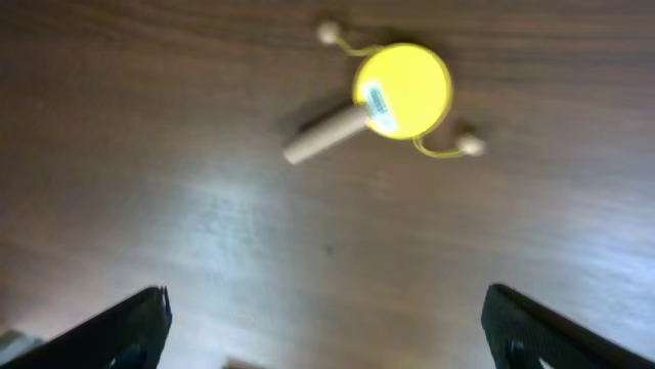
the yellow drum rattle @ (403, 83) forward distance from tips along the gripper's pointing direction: 0.111 metres
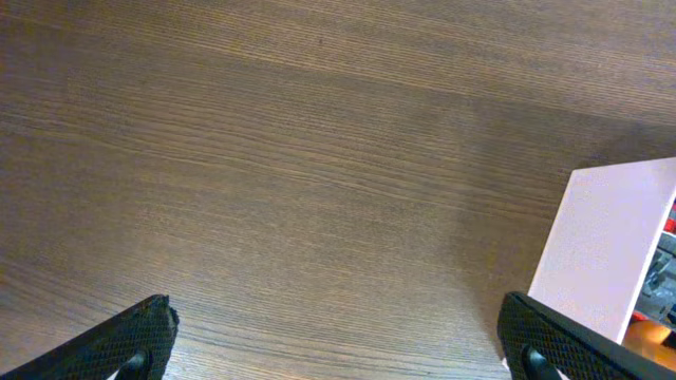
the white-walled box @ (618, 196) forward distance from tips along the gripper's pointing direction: 0.144 metres
